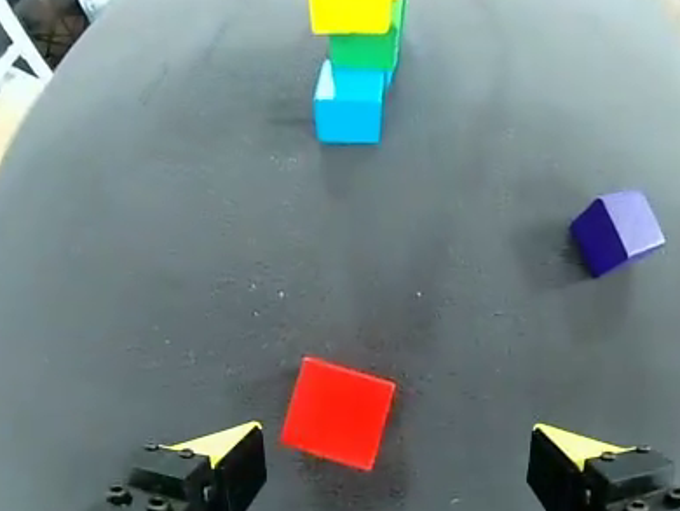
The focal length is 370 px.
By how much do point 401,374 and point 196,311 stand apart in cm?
9.3

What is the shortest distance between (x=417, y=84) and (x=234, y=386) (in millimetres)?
185

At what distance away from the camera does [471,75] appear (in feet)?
0.650

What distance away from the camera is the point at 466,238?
0.157 metres

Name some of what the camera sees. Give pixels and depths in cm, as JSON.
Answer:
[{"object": "purple cube", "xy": [619, 232], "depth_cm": 12.2}]

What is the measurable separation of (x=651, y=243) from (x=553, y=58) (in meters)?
0.166

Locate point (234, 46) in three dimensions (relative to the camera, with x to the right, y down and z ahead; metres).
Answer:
(-0.079, -0.149, 0.224)

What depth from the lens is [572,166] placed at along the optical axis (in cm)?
17.0

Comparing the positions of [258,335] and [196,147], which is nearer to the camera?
[258,335]

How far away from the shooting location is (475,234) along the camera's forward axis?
0.158 m

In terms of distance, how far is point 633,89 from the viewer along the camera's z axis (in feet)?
0.648

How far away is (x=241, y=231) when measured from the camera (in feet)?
0.547

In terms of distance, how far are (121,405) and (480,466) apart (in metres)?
0.161

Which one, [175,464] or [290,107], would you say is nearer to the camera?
[175,464]

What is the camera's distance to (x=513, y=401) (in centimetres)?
12.8

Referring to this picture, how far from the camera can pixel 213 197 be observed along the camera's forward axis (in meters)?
0.175

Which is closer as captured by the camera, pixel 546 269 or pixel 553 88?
pixel 546 269

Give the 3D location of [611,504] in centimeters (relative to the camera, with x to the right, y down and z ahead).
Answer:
(5.3, 5.0, 4.6)
